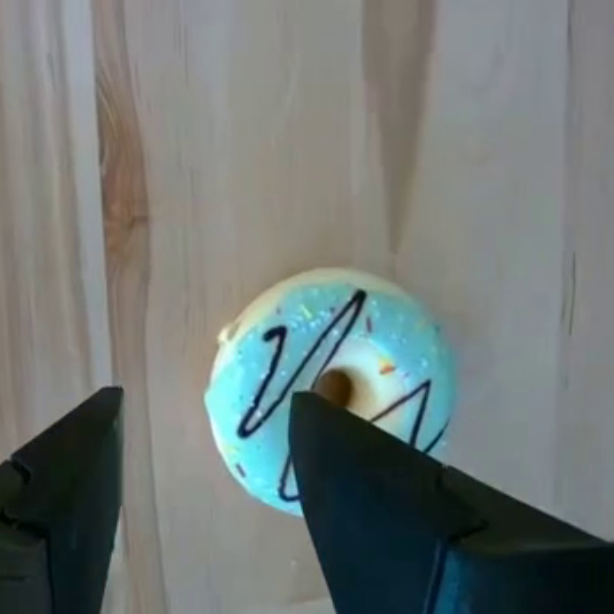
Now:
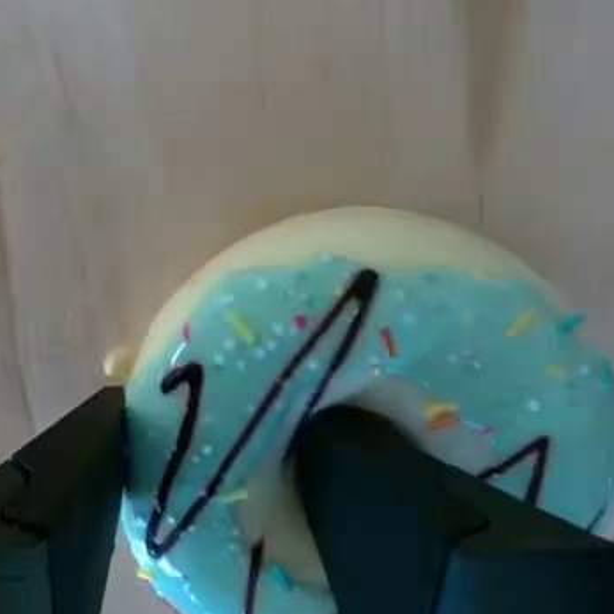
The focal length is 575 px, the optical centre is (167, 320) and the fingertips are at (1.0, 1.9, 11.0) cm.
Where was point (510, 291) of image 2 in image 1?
[416, 309]
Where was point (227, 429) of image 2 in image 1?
[292, 363]
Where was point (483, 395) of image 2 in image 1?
[406, 356]
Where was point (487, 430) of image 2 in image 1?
[406, 375]
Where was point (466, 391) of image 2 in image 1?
[399, 354]
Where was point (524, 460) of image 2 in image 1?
[420, 392]
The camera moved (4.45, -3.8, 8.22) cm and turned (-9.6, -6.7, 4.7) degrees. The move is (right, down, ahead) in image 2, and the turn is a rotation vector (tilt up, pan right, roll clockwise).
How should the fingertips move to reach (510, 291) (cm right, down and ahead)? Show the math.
In image 1: (416, 309)
Lens distortion: small
With the camera's turn undone = (416, 309) rotated by (9.6, 6.7, -4.7) degrees = (501, 182)
Disparity in y = 182 − 291 = -109 px
Pixels from centre = 182 − 320 = -138 px
Depth = (focal length × move down − pixels from centre × move ahead) ÷ disparity = (575 × (-3.8) − (-138) × 8.22) ÷ (-109) = (-2185 − (-1134.36)) ÷ (-109) = -1050.64 ÷ (-109) = 9.6 cm
Right of the camera = (x − centre x) × depth ÷ focal length = (510 − 167) × 9.6 ÷ 575 = 5.7 cm
Down from the camera = (y − centre y) × depth ÷ focal length = (291 − 320) × 9.6 ÷ 575 = -0.5 cm
From the fingertips = (right, down, depth) − fingertips = (5.7, -0.5, 9.6) − (1.0, 1.9, 11.0) = (4.7, -2.4, -1.4) cm
Between the fingers? no
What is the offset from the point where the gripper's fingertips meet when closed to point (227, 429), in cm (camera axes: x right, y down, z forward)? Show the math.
In image 1: (292, 363)
Lens distortion: small
With the camera's turn undone = (292, 363) rotated by (9.6, 6.7, -4.7) degrees = (364, 253)
Disparity in y = 253 − 429 = -176 px
Pixels from centre = 253 − 320 = -67 px
Depth = (focal length × move down − pixels from centre × move ahead) ÷ disparity = (575 × (-3.8) − (-67) × 8.22) ÷ (-176) = (-2185 − (-550.74)) ÷ (-176) = -1634.26 ÷ (-176) = 9.3 cm
Right of the camera = (x − centre x) × depth ÷ focal length = (227 − 167) × 9.3 ÷ 575 = 1.0 cm
Down from the camera = (y − centre y) × depth ÷ focal length = (429 − 320) × 9.3 ÷ 575 = 1.8 cm
From the fingertips = (right, down, depth) − fingertips = (1.0, 1.8, 9.3) − (1.0, 1.9, 11.0) = (0.0, -0.1, -1.7) cm
Between the fingers? yes
